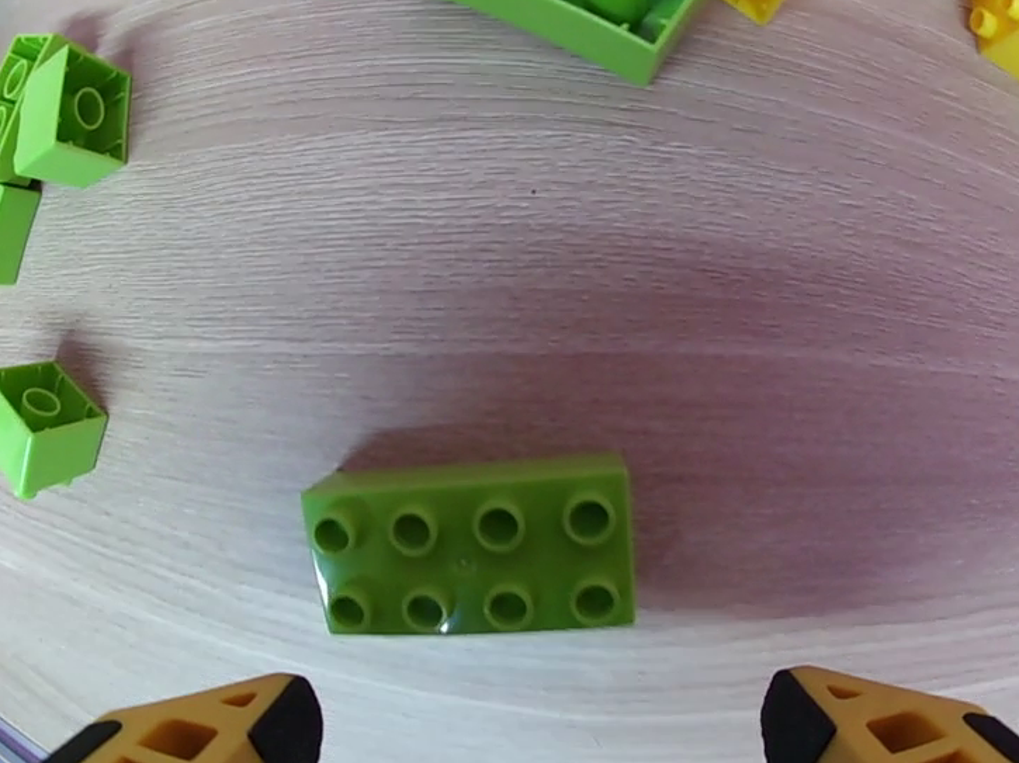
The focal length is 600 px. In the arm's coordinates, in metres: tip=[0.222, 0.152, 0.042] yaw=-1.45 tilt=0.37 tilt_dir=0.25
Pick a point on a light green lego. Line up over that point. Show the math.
Light green lego: pixel (621, 21)
Where the gripper would land: (552, 616)
Error right in the picture ~ 0.015 m
Error up in the picture ~ 0.124 m
Picture right, in the arm's axes = (cos(yaw), sin(yaw)) = (cos(-1.45), sin(-1.45)) = (0.121, -0.993)
Picture up, in the arm's axes = (-sin(yaw), cos(yaw)) = (0.993, 0.121)
Move = error right * picture right + error up * picture up = 0.015 * (0.121, -0.993) + 0.124 * (0.993, 0.121) = (0.125, 0.000) m
Goal = tip + move = (0.222, 0.152) + (0.125, 0.000) = (0.347, 0.152) m
Distance to move = sqrt(0.125**2 + 0.000**2) = 0.125 m
Lined up to begin with (within 0.02 m)? 0.125 >= 0.02, so no
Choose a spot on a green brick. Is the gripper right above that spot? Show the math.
Green brick: pixel (505, 547)
Where the gripper would land: (552, 616)
Error right in the picture ~ -0.008 m
Error up in the picture ~ 0.025 m
Picture right, in the arm's axes = (cos(yaw), sin(yaw)) = (cos(-1.45), sin(-1.45)) = (0.121, -0.993)
Picture up, in the arm's axes = (-sin(yaw), cos(yaw)) = (0.993, 0.121)
Move = error right * picture right + error up * picture up = -0.008 * (0.121, -0.993) + 0.025 * (0.993, 0.121) = (0.024, 0.011) m
Goal = tip + move = (0.222, 0.152) + (0.024, 0.011) = (0.246, 0.163) m
Distance to move = sqrt(0.024**2 + 0.011**2) = 0.026 m
Lined up (within 0.02 m)? 0.026 >= 0.02, so no
